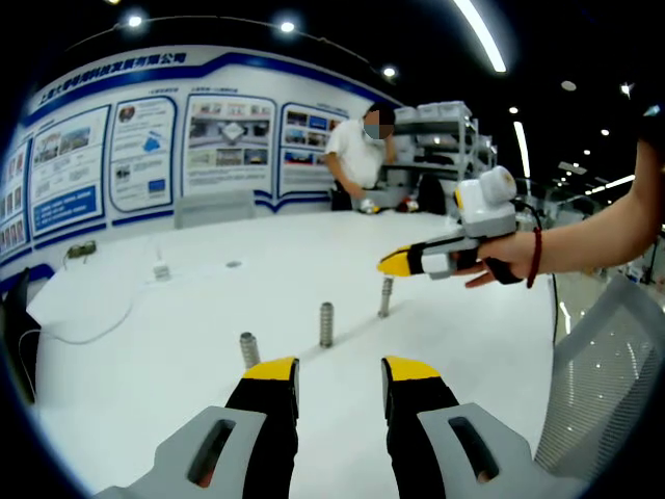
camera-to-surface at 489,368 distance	19 centimeters
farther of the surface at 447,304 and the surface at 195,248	the surface at 195,248
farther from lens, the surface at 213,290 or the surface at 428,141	the surface at 428,141
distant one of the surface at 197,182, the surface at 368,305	the surface at 197,182
